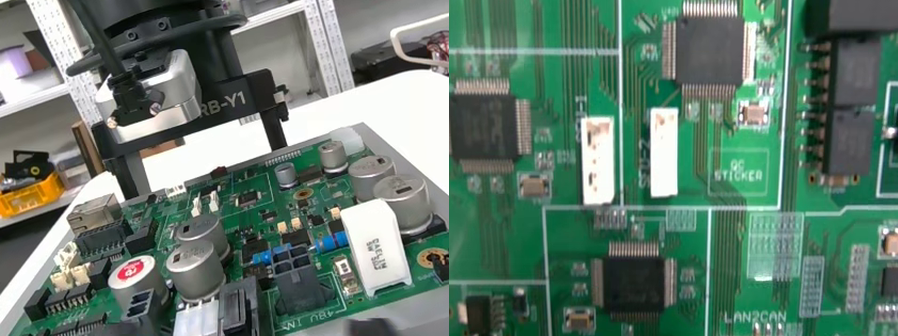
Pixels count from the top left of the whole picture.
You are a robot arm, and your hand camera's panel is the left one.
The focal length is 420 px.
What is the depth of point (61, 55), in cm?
230.6
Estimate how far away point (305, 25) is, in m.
2.49
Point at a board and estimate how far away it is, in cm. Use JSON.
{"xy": [320, 231], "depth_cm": 17.7}
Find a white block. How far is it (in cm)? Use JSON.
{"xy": [373, 242], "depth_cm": 12.8}
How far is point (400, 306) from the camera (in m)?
0.12
